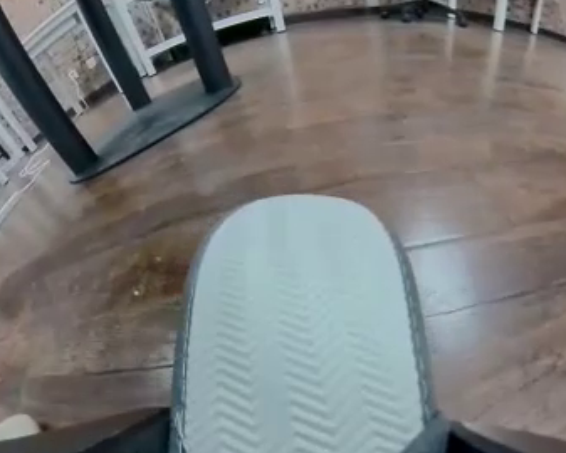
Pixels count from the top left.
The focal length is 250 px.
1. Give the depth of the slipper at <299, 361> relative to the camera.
0.074 m
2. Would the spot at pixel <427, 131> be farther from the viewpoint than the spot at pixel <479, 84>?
no
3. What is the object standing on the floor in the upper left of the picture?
It is a stand or furniture support with upright posts on a flat base.
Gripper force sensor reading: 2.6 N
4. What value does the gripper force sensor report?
The gripper force sensor reports 2.6 N.
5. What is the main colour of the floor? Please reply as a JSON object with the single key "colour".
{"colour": "brown"}
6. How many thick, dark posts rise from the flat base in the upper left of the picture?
There are three thick, dark posts rising from the base.
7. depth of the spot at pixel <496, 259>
0.170 m
